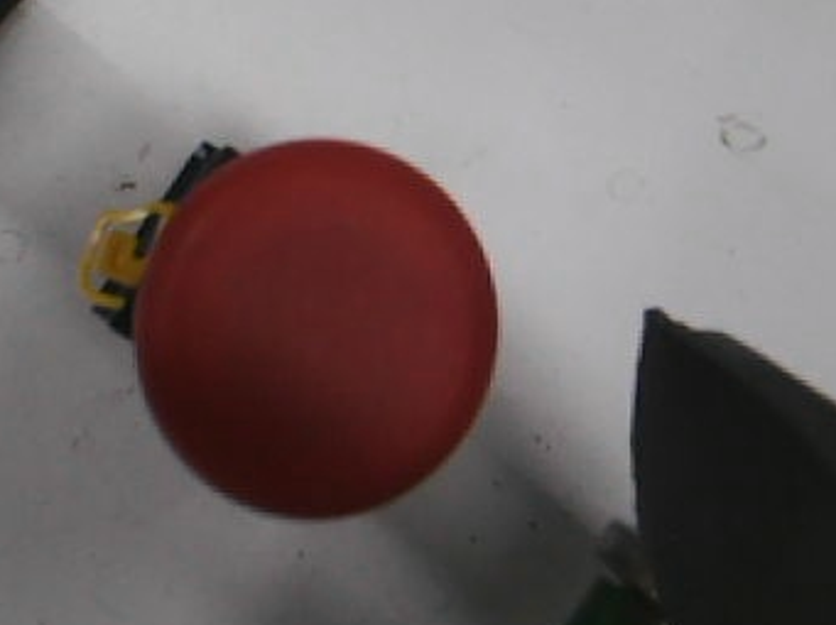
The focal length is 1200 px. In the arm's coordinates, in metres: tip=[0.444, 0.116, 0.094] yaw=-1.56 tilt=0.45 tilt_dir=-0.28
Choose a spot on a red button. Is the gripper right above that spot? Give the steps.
Red button: at (317, 324)
Spot straight below the gripper: (282, 475)
Gap right in the picture ≈ 0.003 m
Gap up in the picture ≈ 0.015 m
Picture right, in the arm's axes = (cos(yaw), sin(yaw)) = (cos(-1.56), sin(-1.56)) = (0.011, -1.000)
Picture up, in the arm's axes = (-sin(yaw), cos(yaw)) = (1.000, 0.011)
Move = gap right × picture right + gap up × picture up = 0.003 × (0.011, -1.000) + 0.015 × (1.000, 0.011) = (0.015, -0.003) m
Target = tip + move = (0.444, 0.116) + (0.015, -0.003) = (0.459, 0.113) m
Length of the move = √(0.015² + (-0.003)²) = 0.015 m
Lined up (within 0.02 m)? 0.015 < 0.02, so yes
